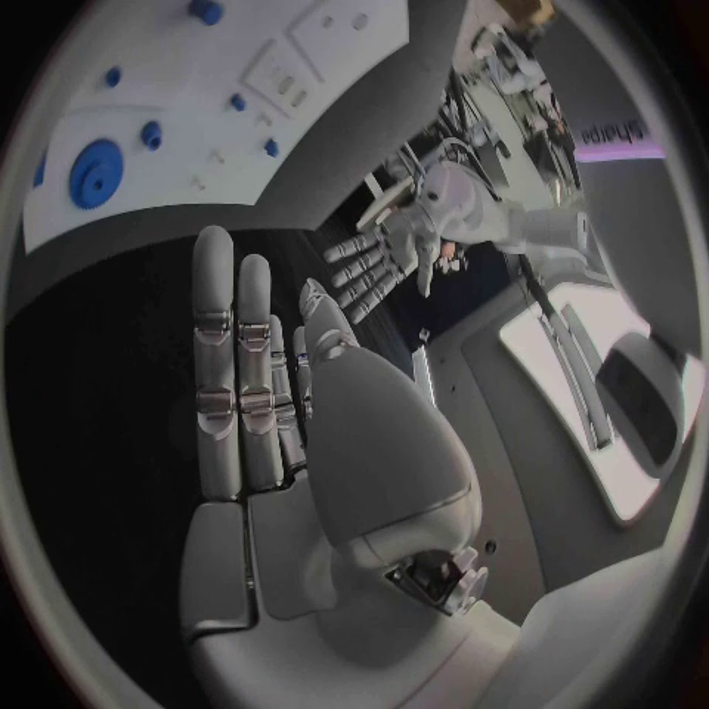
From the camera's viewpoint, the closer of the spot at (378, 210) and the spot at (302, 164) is the spot at (302, 164).
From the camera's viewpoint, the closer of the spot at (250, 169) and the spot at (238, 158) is the spot at (238, 158).
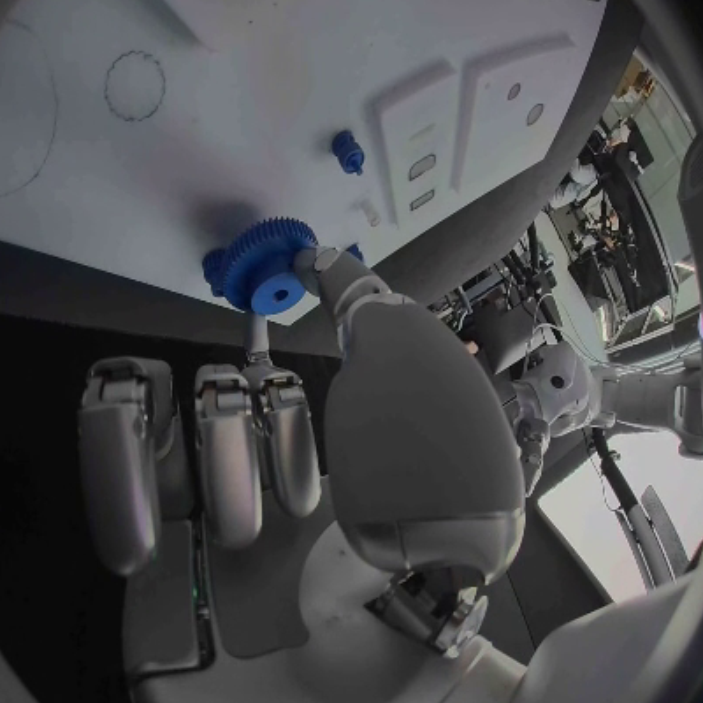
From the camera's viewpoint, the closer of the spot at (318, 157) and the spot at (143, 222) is the spot at (143, 222).
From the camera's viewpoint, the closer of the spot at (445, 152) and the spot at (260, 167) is the spot at (260, 167).
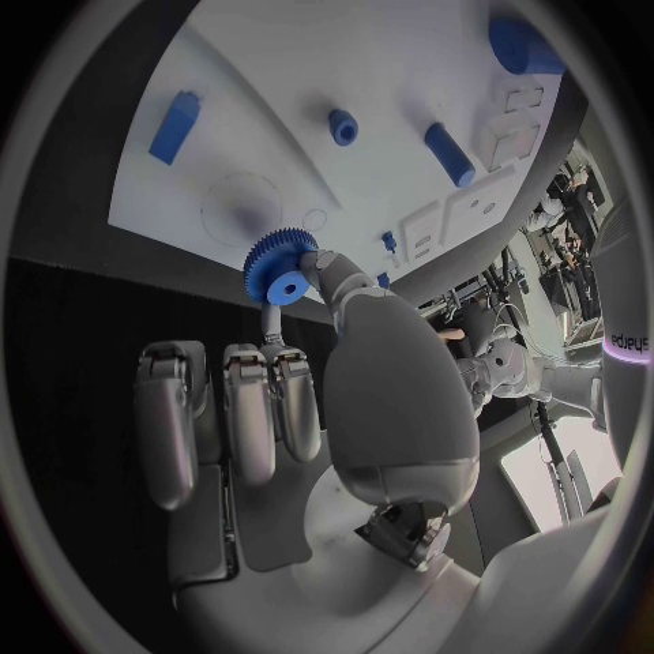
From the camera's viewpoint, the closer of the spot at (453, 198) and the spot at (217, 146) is the spot at (217, 146).
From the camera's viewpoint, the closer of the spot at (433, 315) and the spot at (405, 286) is the spot at (405, 286).
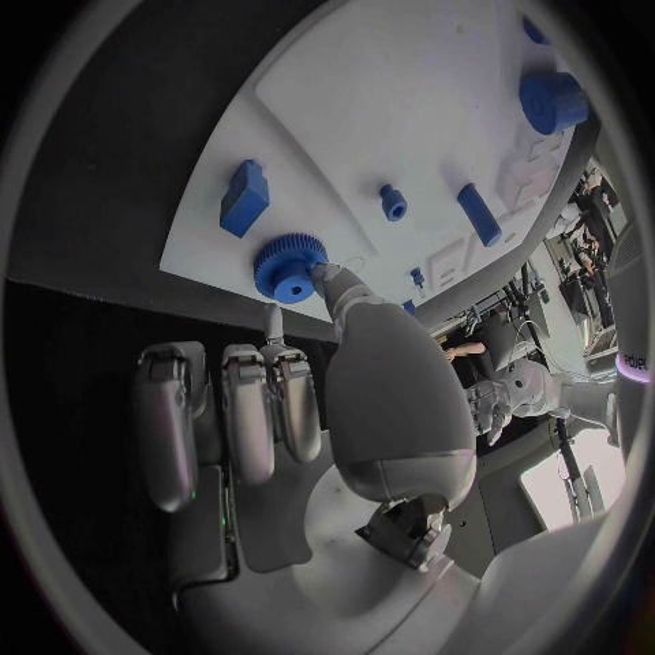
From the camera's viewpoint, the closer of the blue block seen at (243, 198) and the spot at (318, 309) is the blue block seen at (243, 198).
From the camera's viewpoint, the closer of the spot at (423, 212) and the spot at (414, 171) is the spot at (414, 171).
